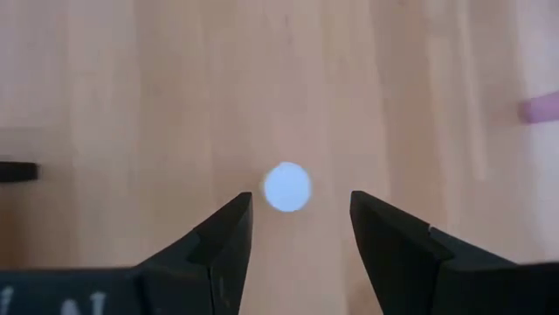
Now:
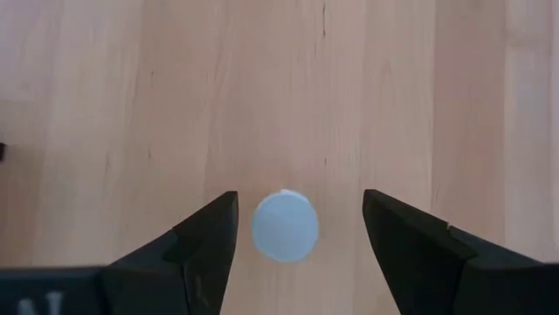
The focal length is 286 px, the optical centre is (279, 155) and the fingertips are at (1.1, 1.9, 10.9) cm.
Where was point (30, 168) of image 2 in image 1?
[63, 183]
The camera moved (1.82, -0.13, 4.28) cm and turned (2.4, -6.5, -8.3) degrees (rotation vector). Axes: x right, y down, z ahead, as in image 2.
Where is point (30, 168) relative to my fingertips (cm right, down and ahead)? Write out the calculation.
Same point in image 1: (63, 183)
Lens distortion: small
With the camera's turn undone = (63, 183) rotated by (-2.4, 6.5, 8.3) degrees = (107, 166)
Parallax in x = 107 - 30 = 77 px
Pixels from centre = 107 - 279 = -172 px
Depth = (focal length * move right - pixels from centre * move ahead) / parallax = (286 * 1.82 - (-172) * 4.28) / 77 = (520.52 - (-736.16)) / 77 = 1256.68 / 77 = 16.3 cm
Right of the camera: about -14.4 cm
Down from the camera: about 0.8 cm
Offset = (right, down, depth) - fingertips = (-14.4, 0.8, 16.3) - (1.1, 1.9, 10.9) = (-15.5, -1.1, 5.4) cm
Would the fingertips close on that exact spot? no
